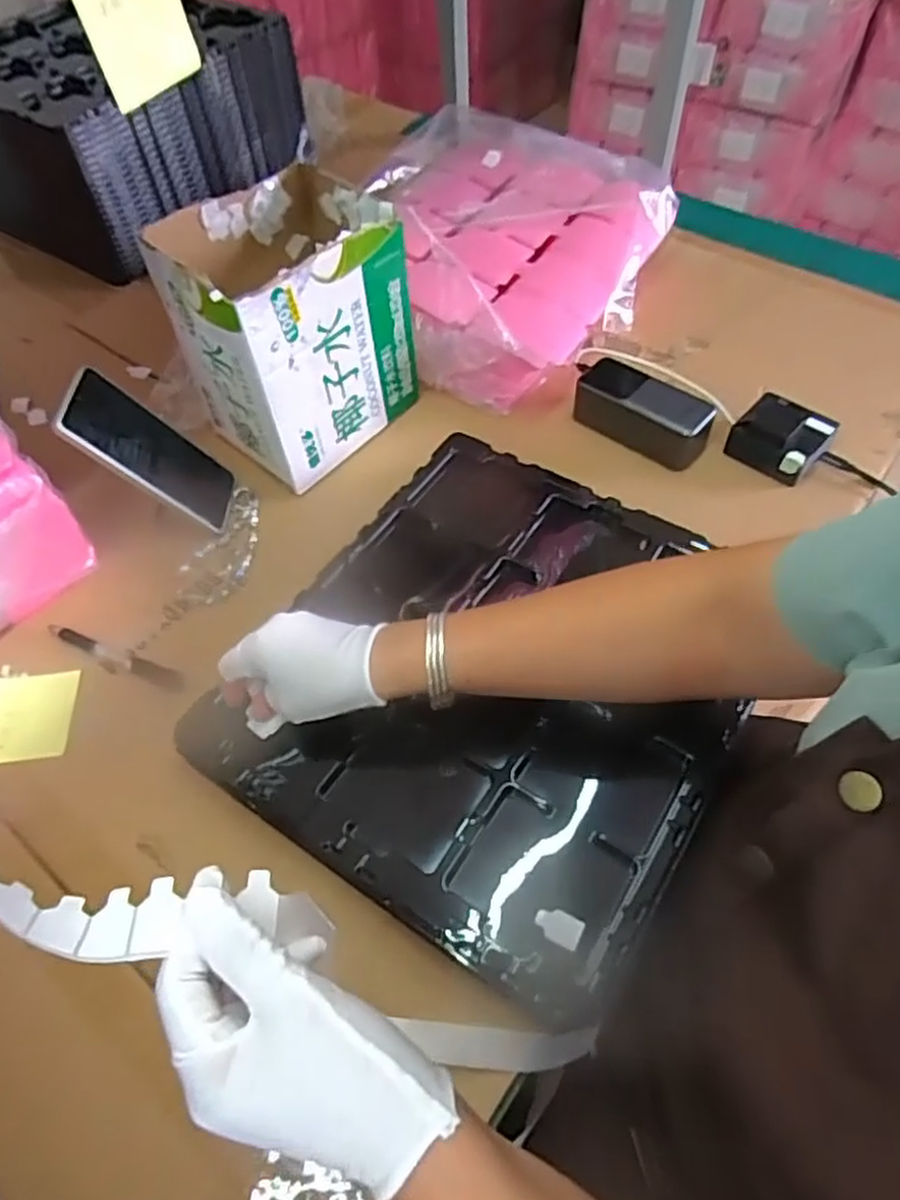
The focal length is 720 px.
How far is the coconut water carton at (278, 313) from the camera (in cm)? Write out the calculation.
Edge pixels: (308, 79), (305, 492)
Physical size across the line of sight ~ 38.4 cm
Apparent size = sqrt((308 - 305)**2 + (492 - 79)**2) = 413 px
Distance = focal length * physical size / apparent size = 720 * 38.4 / 413 = 66.9 cm
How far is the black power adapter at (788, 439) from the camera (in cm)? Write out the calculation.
Edge pixels: (739, 418), (820, 458)
Physical size across the line of sight ~ 8.5 cm
Apparent size = sqrt((820 - 739)**2 + (458 - 418)**2) = 90 px
Distance = focal length * physical size / apparent size = 720 * 8.5 / 90 = 68.0 cm
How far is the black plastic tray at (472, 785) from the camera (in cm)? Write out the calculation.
Edge pixels: (300, 592), (676, 866)
Physical size across the line of sight ~ 36.1 cm
Apparent size = sqrt((676 - 300)**2 + (866 - 592)**2) = 465 px
Distance = focal length * physical size / apparent size = 720 * 36.1 / 465 = 55.9 cm
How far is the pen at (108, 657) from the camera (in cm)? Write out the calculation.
Edge pixels: (53, 635), (181, 684)
Physical size across the line of sight ~ 11.4 cm
Apparent size = sqrt((181 - 53)**2 + (684 - 635)**2) = 137 px
Distance = focal length * physical size / apparent size = 720 * 11.4 / 137 = 59.9 cm
